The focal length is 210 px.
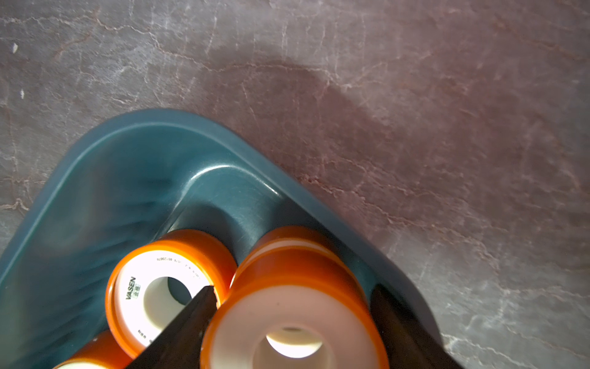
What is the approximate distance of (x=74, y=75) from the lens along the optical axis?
14.1cm

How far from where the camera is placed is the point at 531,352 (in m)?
0.134

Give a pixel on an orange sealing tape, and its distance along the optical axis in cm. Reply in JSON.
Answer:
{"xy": [249, 319], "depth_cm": 7.3}

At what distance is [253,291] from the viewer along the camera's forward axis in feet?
0.239

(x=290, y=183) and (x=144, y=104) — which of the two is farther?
(x=144, y=104)

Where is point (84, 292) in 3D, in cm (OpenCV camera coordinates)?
(-12.6, 6.4, 12.6)

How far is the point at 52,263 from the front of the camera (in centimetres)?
9.3

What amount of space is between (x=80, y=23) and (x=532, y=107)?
0.293 meters

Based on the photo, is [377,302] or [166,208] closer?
[377,302]

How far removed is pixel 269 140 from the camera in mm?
136

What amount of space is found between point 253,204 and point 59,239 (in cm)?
8.8

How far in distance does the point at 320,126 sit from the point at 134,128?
3.79 inches

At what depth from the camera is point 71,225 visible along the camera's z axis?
0.089m

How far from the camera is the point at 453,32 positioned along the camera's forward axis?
0.125 meters

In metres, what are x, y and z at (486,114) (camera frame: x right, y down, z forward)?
(0.120, -0.038, 0.126)

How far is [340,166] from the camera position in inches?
5.26

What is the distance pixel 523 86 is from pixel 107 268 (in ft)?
0.908
